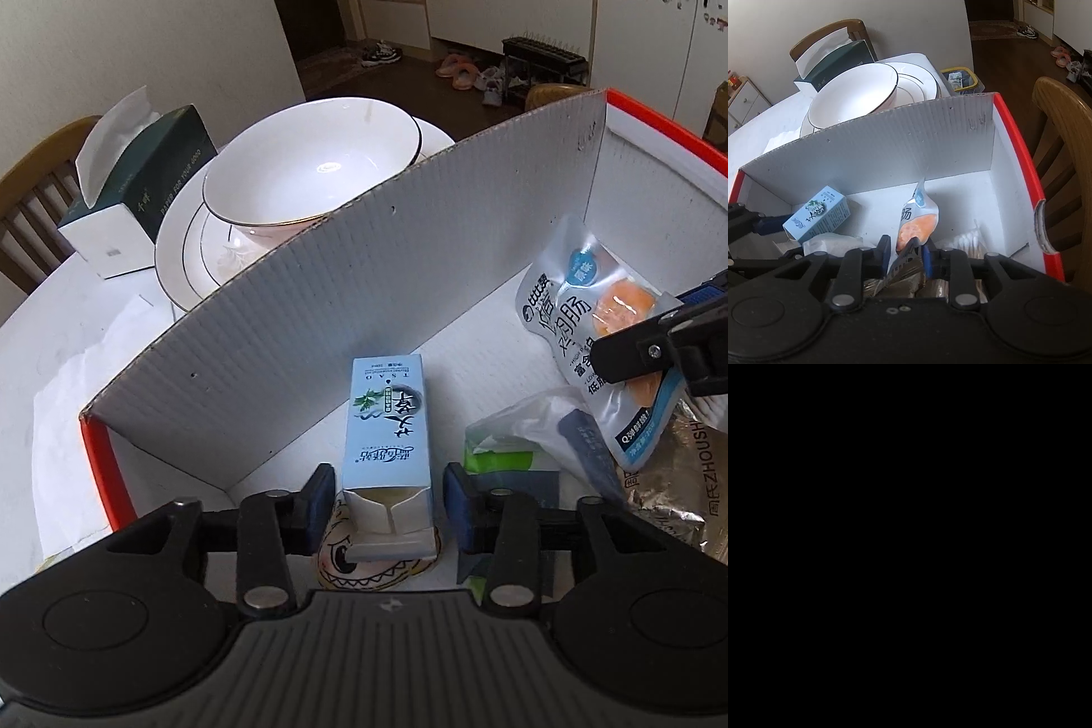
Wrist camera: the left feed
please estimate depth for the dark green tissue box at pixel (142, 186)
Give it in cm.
26.6 centimeters or so.
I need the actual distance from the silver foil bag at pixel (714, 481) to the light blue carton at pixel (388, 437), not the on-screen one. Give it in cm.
13.0 centimeters or so.
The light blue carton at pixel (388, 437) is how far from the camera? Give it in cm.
About 14.9 centimeters.
